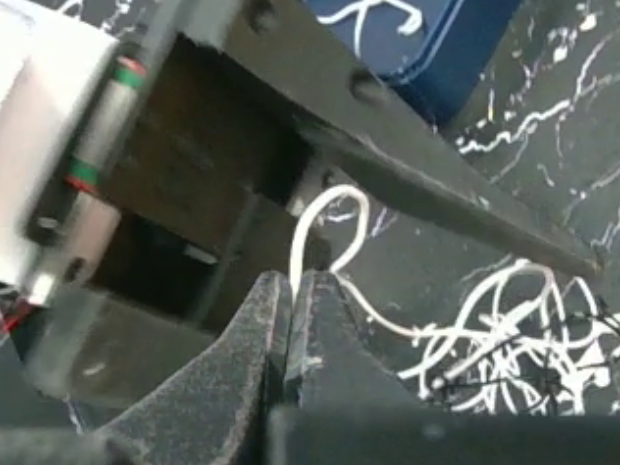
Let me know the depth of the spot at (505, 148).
About 0.44 metres.
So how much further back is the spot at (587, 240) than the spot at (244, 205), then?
About 0.21 metres.
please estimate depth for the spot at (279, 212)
About 0.21 metres.
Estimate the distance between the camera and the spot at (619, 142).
About 0.41 metres.
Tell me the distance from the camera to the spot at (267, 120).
About 0.20 metres.
